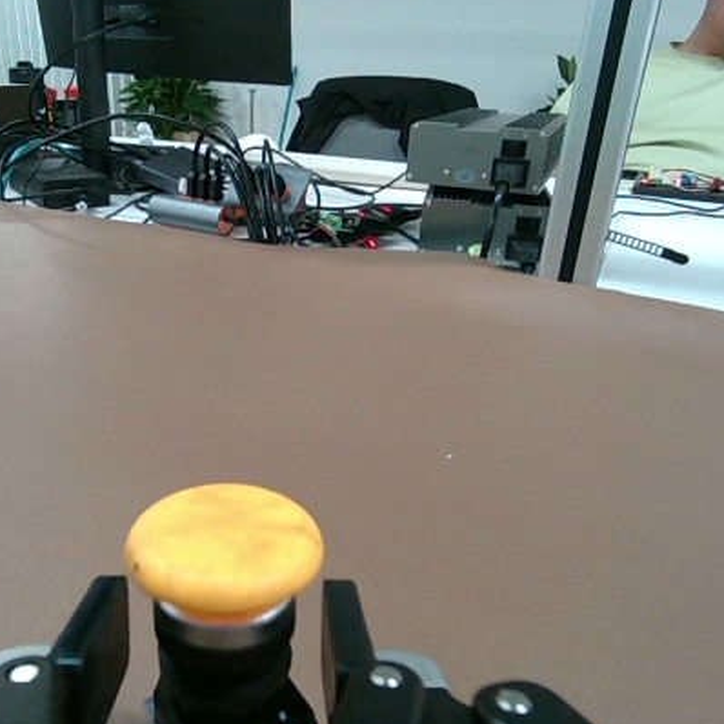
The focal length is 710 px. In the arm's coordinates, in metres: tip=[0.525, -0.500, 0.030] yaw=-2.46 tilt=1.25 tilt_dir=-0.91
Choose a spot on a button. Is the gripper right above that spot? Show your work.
Button: at (222, 552)
Where the gripper would land: (223, 643)
Gap right in the image ~ 0.000 m
Gap up in the image ~ -0.021 m (as if seen from straight overhead; perspective puts the point's pixel above the landing spot)
Image right, in the arm's axes = (cos(yaw), sin(yaw)) = (cos(-2.46), sin(-2.46)) = (-0.777, -0.630)
Image up, in the arm's axes = (-sin(yaw), cos(yaw)) = (0.630, -0.777)
Move = gap right * image right + gap up * image up = 0.000 * (-0.777, -0.630) + (-0.021) * (0.630, -0.777) = (-0.013, 0.016) m
Target = tip + move = (0.525, -0.500) + (-0.013, 0.016) = (0.512, -0.484) m
Length of the move = sqrt((-0.013)**2 + 0.016**2) = 0.021 m
Lined up (within 0.02 m)? 0.021 >= 0.02, so no
